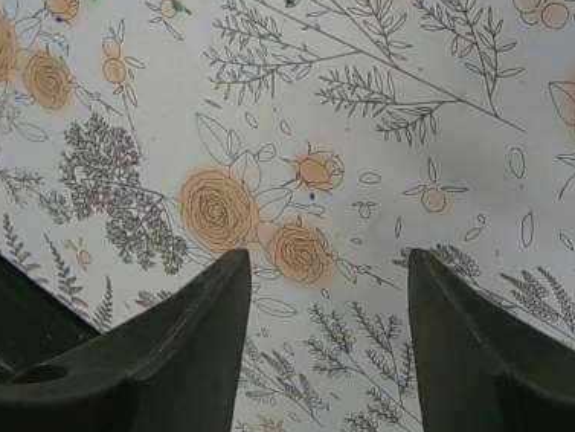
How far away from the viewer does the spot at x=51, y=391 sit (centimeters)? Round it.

Approx. 7cm

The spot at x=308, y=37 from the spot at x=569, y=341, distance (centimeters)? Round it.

Approx. 15cm

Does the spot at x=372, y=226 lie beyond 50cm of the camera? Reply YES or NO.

NO

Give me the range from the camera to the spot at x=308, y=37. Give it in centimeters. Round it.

Approx. 22cm

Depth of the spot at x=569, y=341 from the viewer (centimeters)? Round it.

Approx. 21cm

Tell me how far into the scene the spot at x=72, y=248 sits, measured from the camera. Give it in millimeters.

Approx. 321mm

